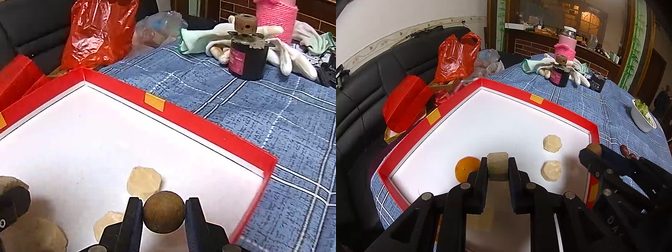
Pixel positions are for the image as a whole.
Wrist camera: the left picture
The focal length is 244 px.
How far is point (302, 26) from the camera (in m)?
0.423
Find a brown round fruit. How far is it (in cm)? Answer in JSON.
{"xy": [164, 211], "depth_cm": 10.7}
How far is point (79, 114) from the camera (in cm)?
26.6
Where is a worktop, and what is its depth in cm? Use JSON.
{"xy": [333, 147], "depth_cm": 22.1}
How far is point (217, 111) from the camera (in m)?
0.270
